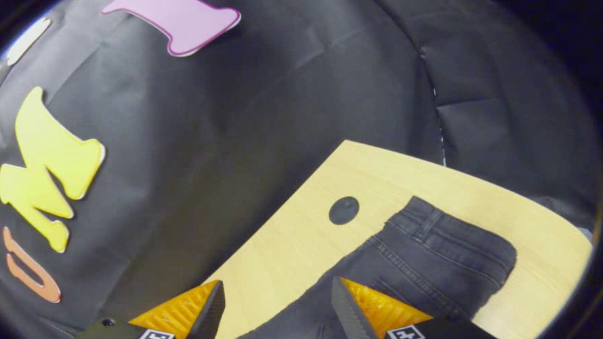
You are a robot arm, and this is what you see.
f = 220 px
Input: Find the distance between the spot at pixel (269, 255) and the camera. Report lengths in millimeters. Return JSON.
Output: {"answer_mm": 411}
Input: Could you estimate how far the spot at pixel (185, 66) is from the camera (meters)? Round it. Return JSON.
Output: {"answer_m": 0.33}
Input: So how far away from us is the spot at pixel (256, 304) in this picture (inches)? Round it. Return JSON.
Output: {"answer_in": 13}
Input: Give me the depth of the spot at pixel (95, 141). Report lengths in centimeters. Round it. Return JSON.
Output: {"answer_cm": 28}
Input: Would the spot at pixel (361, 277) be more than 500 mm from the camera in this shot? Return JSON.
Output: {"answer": false}
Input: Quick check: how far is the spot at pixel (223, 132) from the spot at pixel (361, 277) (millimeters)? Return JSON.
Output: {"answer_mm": 378}
